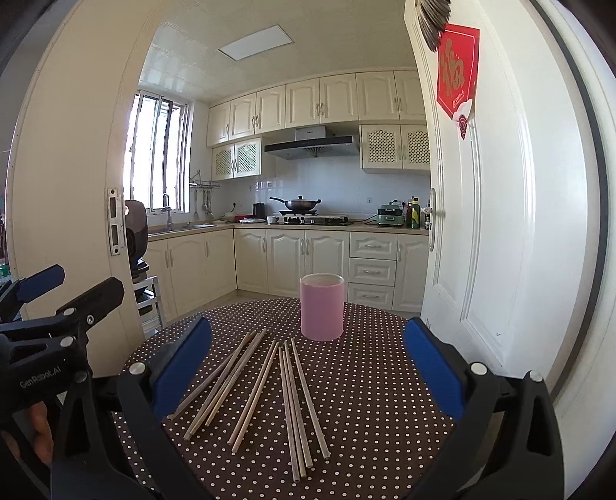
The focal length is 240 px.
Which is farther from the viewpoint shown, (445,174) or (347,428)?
(445,174)

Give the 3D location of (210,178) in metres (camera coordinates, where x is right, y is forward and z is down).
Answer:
(-1.133, 2.525, -0.851)

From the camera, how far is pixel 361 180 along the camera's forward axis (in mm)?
2180

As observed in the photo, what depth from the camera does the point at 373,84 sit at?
5.410 ft

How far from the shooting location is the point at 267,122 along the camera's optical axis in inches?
82.05

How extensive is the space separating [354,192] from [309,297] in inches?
79.17

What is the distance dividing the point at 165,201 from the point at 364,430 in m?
2.403

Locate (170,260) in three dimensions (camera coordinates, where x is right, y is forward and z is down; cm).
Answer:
(-99.8, 153.9, 7.0)

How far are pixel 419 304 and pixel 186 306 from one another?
186.0cm

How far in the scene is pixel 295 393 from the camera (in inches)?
9.92

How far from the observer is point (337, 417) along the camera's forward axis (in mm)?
213

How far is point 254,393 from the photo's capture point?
24.8cm

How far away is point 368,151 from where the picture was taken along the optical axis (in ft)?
6.192

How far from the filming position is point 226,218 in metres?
2.700

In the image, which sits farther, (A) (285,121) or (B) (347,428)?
(A) (285,121)

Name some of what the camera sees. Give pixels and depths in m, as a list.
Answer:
- chopsticks [257, 397]: 0.241 m
- pink cup [321, 307]: 0.373 m
- table [366, 384]: 0.267 m

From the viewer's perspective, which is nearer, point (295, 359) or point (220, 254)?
point (295, 359)

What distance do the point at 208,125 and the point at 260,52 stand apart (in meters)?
1.254
